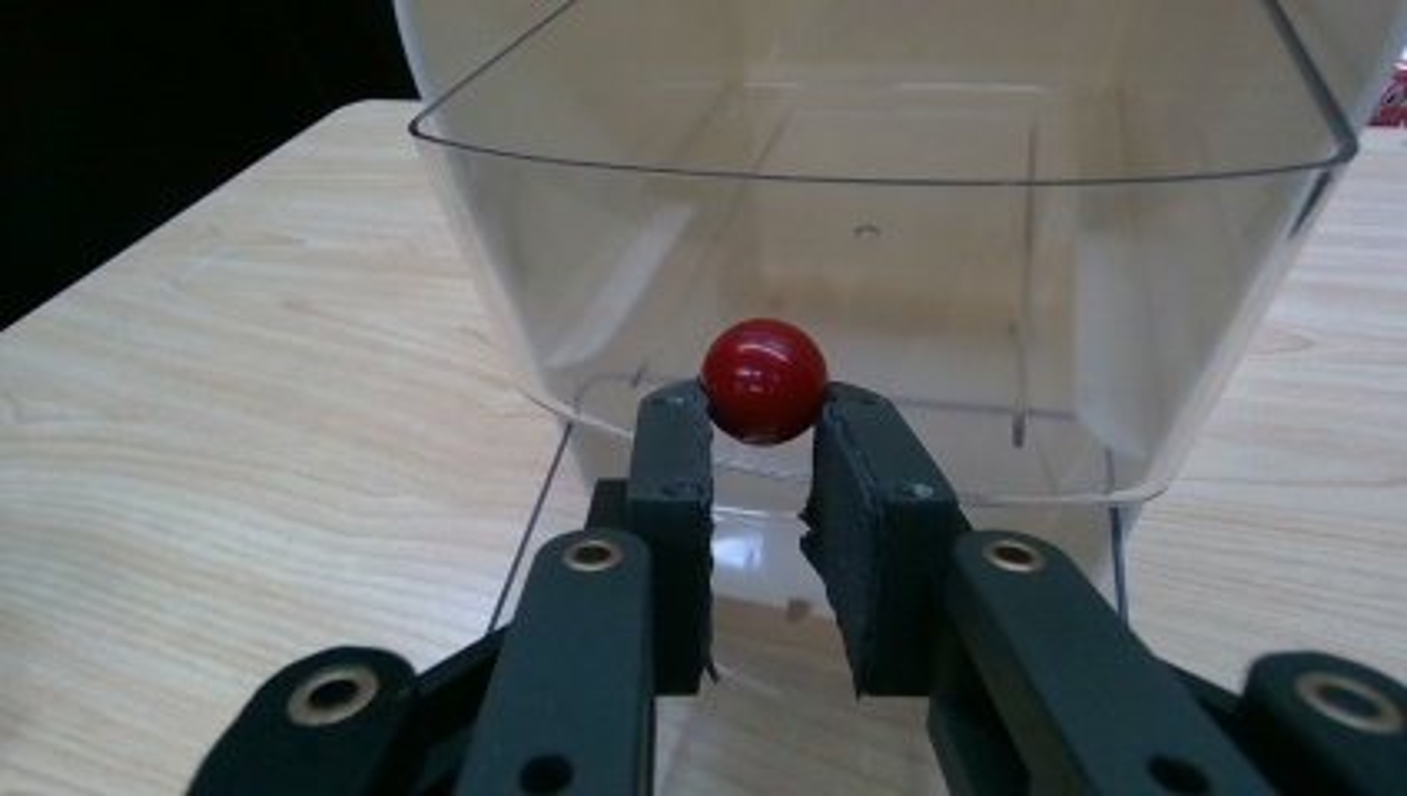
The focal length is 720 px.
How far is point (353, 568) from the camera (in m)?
0.258
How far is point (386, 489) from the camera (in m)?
0.283
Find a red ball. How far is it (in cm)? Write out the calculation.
Location: (764, 383)
Edges: (701, 383), (827, 383)
Span in the image = 827 − 701 = 126 px
Actual span ≈ 1.9 cm
Depth = focal length × actual span ÷ span in the image = 720 × 1.9 ÷ 126 = 10.9 cm
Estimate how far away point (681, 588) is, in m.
0.078
